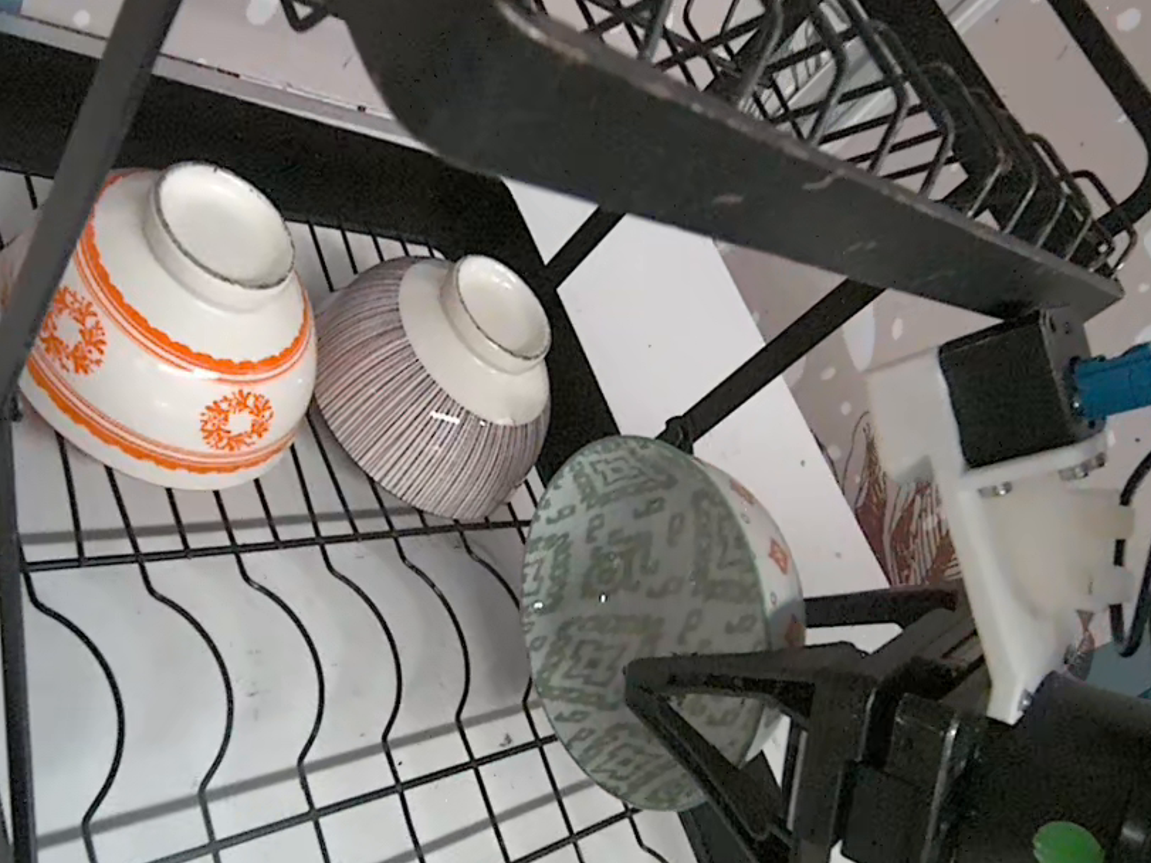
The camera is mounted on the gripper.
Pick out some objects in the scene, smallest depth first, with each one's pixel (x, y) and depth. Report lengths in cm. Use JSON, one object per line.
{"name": "orange patterned bowl", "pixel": [173, 348], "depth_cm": 29.6}
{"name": "striped bowl", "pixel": [433, 378], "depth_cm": 36.2}

